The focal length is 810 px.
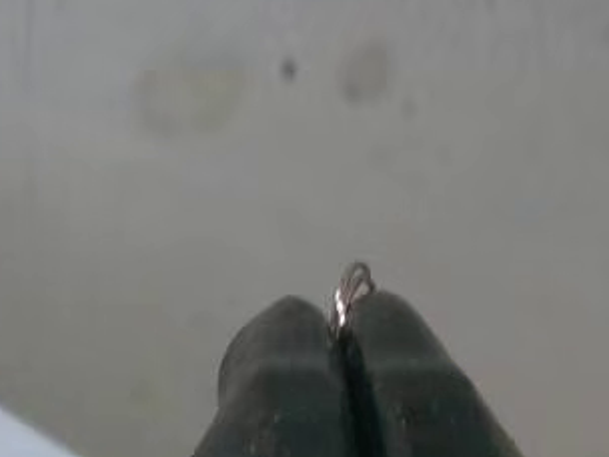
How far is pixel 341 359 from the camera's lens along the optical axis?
0.081 meters

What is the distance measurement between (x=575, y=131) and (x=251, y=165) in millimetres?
156

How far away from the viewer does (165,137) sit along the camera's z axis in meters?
0.429

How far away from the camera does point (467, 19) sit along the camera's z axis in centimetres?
32.5

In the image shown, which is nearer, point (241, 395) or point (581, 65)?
point (241, 395)

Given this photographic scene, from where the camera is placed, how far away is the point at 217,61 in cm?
40.0

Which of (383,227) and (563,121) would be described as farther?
(383,227)

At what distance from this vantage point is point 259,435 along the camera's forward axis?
66 millimetres

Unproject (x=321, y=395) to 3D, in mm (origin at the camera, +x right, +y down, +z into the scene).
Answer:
(1, 15, 71)

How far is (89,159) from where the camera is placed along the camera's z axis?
46.7 cm

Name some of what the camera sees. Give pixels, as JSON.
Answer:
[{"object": "small metal ring", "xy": [353, 293]}]

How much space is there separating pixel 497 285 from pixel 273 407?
281mm

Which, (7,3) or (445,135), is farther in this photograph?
(7,3)

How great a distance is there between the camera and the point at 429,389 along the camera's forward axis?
0.072 m

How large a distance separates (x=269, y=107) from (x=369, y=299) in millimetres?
302

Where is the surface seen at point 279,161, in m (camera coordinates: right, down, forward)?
(-0.012, -0.032, 0.390)

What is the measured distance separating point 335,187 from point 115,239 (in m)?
0.158

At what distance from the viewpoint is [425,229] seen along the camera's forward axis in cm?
35.2
